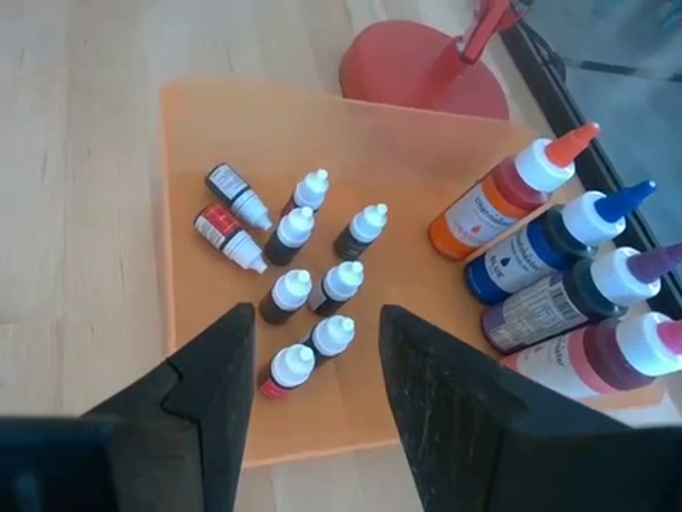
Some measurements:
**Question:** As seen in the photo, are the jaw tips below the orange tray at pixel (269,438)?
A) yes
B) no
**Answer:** B

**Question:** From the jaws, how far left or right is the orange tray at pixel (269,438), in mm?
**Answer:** 14 millimeters left.

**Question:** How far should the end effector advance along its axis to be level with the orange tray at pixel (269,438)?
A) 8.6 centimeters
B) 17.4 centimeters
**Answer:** A

